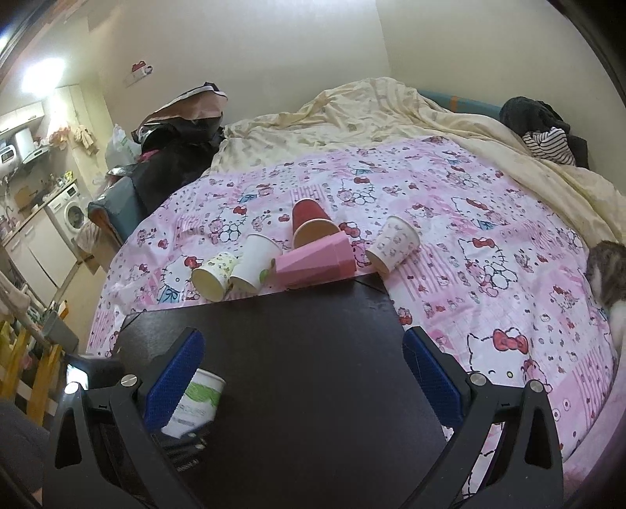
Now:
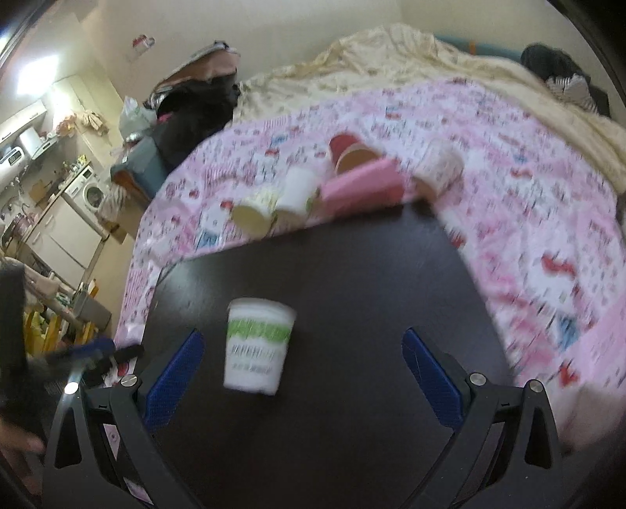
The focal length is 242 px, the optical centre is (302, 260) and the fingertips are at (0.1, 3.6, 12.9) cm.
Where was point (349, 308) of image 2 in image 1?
[291, 382]
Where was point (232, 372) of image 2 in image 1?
[176, 425]
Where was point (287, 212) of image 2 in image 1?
[242, 281]
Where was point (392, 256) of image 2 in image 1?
[337, 333]
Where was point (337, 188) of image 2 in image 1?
[291, 263]
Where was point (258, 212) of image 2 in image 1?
[215, 278]
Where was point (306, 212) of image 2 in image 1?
[260, 282]
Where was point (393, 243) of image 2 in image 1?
[342, 319]
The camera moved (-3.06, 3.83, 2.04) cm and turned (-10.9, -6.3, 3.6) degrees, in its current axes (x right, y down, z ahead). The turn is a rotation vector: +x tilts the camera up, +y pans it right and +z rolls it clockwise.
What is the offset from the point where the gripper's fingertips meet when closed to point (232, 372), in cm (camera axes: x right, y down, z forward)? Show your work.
Match in image 1: (176, 425)
Lens distortion: too large to triangulate
Estimated depth ~ 20.4 cm
Right of the camera ~ -6.7 cm
Down from the camera ~ 10.7 cm
From the fingertips = (right, down, depth) - fingertips = (-6.7, 10.7, 20.4) - (0.1, 3.6, 12.9) = (-6.8, 7.1, 7.5) cm
If I closed now, would that point be between the fingertips? no
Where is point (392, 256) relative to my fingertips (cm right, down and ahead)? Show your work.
Match in image 1: (337, 333)
Lens distortion: too large to triangulate
Estimated depth ~ 29.7 cm
Right of the camera ~ 11.6 cm
Down from the camera ~ -0.5 cm
From the fingertips = (right, down, depth) - fingertips = (11.6, -0.5, 29.7) - (0.1, 3.6, 12.9) = (11.5, -4.1, 16.8) cm
If I closed now, would that point be between the fingertips? no
